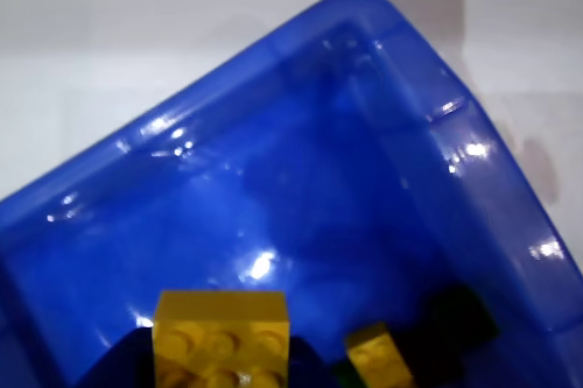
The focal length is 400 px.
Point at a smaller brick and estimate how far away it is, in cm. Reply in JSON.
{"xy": [383, 359], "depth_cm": 15.3}
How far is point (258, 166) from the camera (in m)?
0.170
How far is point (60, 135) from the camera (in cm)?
18.6
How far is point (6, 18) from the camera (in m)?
0.187
